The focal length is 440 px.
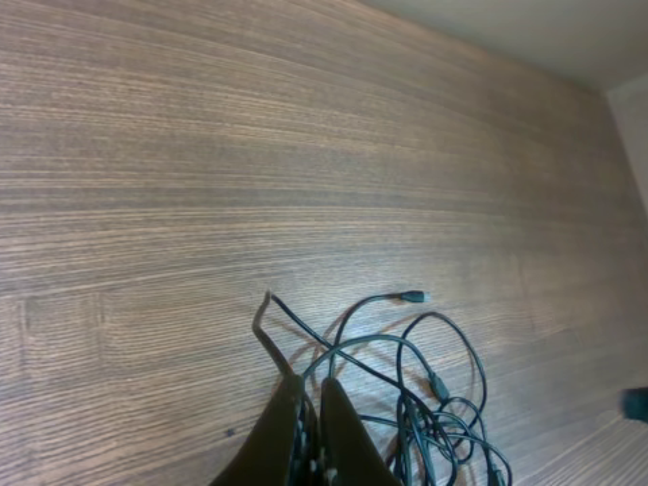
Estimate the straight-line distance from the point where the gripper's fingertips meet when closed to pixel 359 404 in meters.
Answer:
0.255

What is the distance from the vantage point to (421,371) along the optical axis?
1.243ft

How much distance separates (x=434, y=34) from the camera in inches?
21.29

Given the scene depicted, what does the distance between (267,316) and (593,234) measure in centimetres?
56.5

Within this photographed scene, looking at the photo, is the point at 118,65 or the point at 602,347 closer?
the point at 118,65

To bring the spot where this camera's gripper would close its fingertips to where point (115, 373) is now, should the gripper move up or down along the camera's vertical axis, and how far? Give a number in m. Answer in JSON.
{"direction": "down", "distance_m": 0.039}

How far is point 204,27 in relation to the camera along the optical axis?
341 mm

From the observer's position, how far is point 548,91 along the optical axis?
0.699 meters

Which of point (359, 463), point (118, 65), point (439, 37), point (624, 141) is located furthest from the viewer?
point (624, 141)

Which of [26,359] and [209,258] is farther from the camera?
[209,258]

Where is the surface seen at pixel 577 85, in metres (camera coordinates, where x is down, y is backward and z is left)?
(-0.279, -0.780, -0.449)

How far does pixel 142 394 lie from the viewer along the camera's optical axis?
24.7cm

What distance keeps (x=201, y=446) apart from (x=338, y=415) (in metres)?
0.221

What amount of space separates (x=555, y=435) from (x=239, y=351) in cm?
37.7

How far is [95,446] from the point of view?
228mm

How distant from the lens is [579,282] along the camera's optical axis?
59.0cm

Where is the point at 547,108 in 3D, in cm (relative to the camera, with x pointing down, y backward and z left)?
(-20.7, -67.7, -34.4)

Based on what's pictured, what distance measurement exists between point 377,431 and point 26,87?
33.2 centimetres

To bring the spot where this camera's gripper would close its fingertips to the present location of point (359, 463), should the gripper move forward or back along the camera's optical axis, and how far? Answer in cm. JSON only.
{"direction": "back", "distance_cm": 3.6}

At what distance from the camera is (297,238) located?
0.339 metres

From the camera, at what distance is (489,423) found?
412mm

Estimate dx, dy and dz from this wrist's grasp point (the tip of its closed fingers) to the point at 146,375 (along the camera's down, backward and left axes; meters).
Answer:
(0.043, -0.156, 0.100)

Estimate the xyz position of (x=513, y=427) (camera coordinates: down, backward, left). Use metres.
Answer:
(0.182, -0.432, -0.187)

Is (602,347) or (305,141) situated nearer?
(305,141)

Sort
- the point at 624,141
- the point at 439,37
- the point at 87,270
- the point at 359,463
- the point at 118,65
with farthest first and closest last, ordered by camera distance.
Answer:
the point at 624,141
the point at 439,37
the point at 118,65
the point at 87,270
the point at 359,463

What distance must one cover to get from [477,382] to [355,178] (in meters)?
0.225

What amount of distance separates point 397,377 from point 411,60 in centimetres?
34.7
